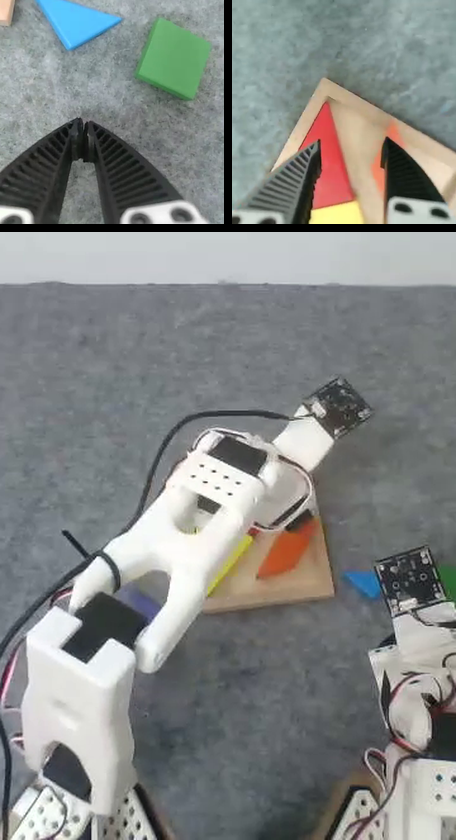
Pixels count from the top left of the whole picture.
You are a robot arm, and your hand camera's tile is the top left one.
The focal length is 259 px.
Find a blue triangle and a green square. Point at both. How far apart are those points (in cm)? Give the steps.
Blue triangle: at (75, 22), depth: about 13.6 cm
Green square: at (173, 57), depth: about 14.3 cm
Offset in the image plane: about 5.6 cm
Depth offset = 14.3 - 13.6 = 0.7 cm
Distance = sqrt(offset in the image plane^2 + depth offset^2) = sqrt(5.6^2 + 0.7^2) = 5.6 cm
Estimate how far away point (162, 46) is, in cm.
14.2
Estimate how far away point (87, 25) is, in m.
0.137
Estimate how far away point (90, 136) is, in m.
0.115
